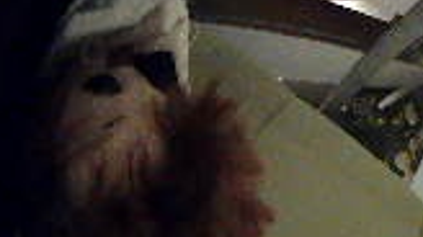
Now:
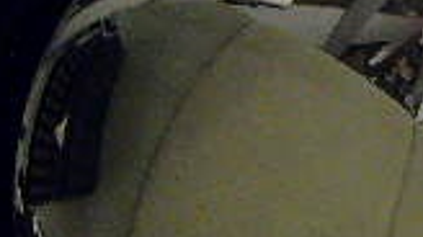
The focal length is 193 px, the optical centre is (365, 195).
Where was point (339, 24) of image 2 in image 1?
[354, 69]
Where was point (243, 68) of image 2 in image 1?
[283, 156]
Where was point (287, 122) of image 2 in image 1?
[320, 216]
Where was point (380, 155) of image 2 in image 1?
out of view
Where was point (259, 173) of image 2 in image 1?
out of view
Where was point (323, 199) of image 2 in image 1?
out of view
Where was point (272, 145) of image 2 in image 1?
out of view
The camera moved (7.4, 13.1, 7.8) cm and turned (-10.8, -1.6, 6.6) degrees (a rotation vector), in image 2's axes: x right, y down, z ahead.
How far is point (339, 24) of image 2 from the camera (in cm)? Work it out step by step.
In image 1: (354, 69)
Lens distortion: too large to triangulate
Depth by eye ≈ 362.6 cm
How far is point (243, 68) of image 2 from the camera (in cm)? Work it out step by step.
In image 1: (283, 156)
Lens distortion: too large to triangulate
Depth by eye ≈ 32.7 cm
